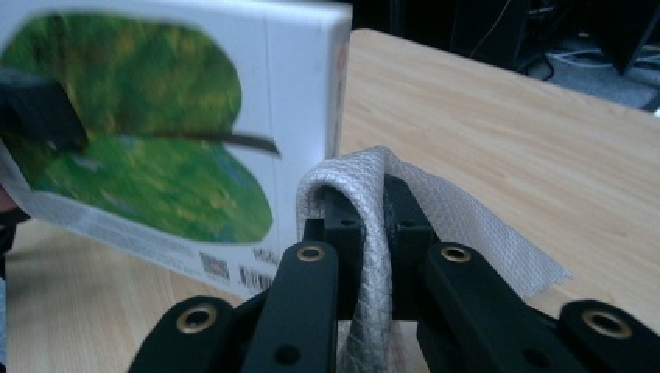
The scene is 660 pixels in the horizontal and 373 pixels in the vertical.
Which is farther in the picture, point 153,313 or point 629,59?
point 629,59

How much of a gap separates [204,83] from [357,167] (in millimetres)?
51

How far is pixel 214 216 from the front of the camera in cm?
13.3

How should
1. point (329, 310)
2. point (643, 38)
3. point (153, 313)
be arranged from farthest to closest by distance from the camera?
point (643, 38)
point (153, 313)
point (329, 310)

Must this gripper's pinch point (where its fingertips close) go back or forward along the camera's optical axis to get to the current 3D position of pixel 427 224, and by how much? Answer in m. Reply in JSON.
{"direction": "back", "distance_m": 0.033}

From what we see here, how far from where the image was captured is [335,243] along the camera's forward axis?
0.254ft

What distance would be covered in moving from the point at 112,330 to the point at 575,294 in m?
0.33

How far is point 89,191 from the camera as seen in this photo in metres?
0.15

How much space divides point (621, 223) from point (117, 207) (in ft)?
1.14

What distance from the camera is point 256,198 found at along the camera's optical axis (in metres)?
0.12

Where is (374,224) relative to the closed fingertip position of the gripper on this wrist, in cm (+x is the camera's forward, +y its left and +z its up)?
(-3.1, -0.2, -0.3)

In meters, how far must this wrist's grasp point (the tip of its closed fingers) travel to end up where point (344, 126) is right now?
0.31

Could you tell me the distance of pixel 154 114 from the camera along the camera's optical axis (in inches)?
4.38

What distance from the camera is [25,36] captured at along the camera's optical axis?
10.8cm

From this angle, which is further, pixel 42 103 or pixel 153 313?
pixel 153 313

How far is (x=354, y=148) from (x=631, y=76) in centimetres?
173.3

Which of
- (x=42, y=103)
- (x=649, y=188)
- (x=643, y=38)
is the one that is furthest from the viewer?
(x=643, y=38)

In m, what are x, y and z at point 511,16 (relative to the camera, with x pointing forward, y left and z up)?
(1.267, -0.686, 0.641)

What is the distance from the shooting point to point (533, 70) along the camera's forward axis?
1595mm

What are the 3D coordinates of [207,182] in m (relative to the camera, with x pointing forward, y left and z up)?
(0.123, 0.044, 0.001)

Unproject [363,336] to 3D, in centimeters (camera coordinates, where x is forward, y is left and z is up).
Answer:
(7.6, -0.8, -3.4)

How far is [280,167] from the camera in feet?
0.31

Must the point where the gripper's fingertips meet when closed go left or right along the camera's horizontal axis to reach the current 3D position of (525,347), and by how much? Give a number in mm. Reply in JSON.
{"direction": "right", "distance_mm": 19}

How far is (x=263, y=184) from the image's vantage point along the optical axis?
10.8cm

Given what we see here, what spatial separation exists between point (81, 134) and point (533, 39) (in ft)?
6.02

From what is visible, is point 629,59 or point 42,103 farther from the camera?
point 629,59

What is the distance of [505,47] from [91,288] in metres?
1.54
